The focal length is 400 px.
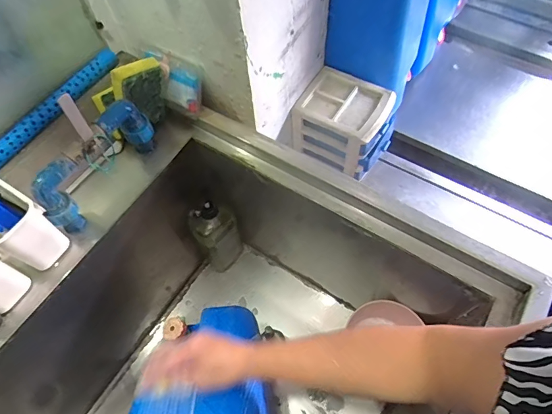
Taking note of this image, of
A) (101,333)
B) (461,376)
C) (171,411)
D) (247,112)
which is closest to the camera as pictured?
(461,376)

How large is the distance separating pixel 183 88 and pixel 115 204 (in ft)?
0.71

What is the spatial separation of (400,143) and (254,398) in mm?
707

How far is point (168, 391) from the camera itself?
503 mm

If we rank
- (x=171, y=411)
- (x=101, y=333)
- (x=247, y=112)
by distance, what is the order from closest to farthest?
(x=171, y=411) → (x=247, y=112) → (x=101, y=333)

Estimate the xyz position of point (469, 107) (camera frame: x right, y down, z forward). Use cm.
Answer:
(47.5, -24.4, 97.3)

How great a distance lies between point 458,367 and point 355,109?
53.4 cm

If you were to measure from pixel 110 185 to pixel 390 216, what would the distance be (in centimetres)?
43.9

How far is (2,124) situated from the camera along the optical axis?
57.4 centimetres

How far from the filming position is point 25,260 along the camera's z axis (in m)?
0.53

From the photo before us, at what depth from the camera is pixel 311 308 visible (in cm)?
95.1

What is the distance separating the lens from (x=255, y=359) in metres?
0.47

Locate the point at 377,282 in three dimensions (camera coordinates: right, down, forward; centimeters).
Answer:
(23.9, 17.7, 92.9)

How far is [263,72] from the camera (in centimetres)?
61.6

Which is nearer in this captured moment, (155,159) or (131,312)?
(155,159)

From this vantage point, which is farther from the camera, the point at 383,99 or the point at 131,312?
the point at 131,312

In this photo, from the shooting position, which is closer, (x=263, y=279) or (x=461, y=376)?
(x=461, y=376)

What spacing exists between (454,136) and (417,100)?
121 millimetres

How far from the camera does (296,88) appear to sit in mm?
779

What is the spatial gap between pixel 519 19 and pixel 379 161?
728 millimetres

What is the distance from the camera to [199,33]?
0.57 meters

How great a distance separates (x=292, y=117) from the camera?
0.82m

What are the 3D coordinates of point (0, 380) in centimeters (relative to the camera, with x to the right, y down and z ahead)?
(-58.7, 37.1, 84.5)
